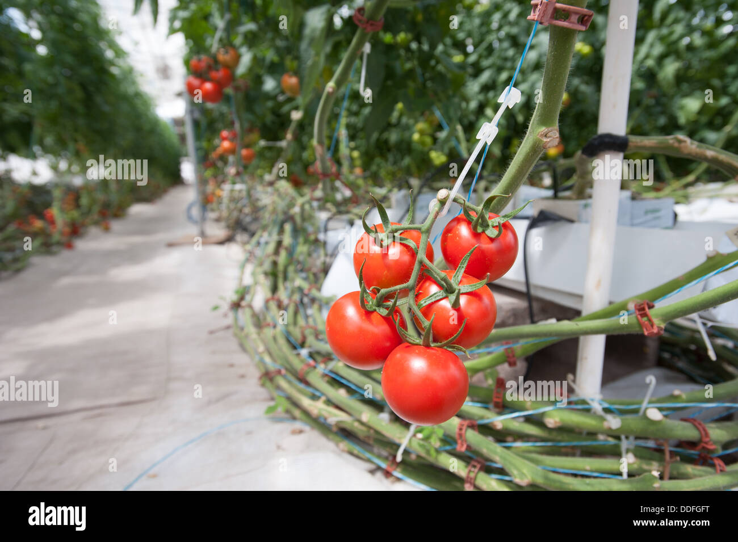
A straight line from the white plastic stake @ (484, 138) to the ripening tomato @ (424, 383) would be 199 millimeters long.
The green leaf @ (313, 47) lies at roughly 748 millimeters from the camera.
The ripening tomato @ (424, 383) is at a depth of 348 millimeters.
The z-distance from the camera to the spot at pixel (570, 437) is 671 millimeters.
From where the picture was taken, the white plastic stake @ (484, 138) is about 392 millimeters away.
